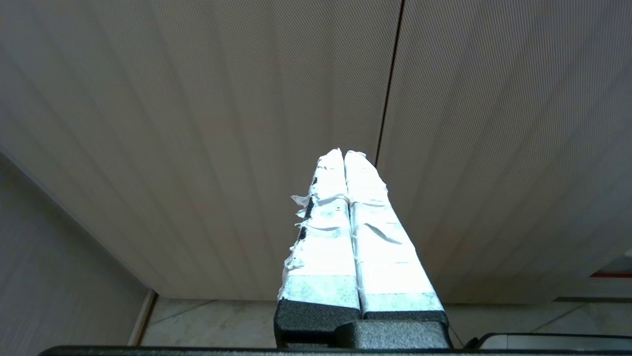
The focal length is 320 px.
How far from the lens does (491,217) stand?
0.463 m

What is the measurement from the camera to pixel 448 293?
700 mm

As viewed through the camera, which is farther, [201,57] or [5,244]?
[5,244]

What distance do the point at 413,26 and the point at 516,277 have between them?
571 mm

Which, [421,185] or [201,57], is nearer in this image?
[201,57]

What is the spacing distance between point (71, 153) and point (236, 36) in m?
0.281

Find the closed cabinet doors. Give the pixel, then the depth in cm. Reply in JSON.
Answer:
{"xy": [197, 123], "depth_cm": 34.7}

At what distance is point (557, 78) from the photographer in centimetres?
28.5

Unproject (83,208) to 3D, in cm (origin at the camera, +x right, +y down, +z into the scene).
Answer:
(-35.8, 4.0, 48.9)

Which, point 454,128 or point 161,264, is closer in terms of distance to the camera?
point 454,128

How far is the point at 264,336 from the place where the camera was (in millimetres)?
727

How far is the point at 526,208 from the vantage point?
0.441 metres

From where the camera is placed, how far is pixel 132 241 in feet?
1.848

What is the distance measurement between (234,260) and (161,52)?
0.421 meters

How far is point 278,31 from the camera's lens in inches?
10.36

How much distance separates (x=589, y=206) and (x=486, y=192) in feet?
0.497

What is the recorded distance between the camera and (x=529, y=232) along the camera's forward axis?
0.489 meters

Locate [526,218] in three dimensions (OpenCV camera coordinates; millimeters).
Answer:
(303, 52, 461)
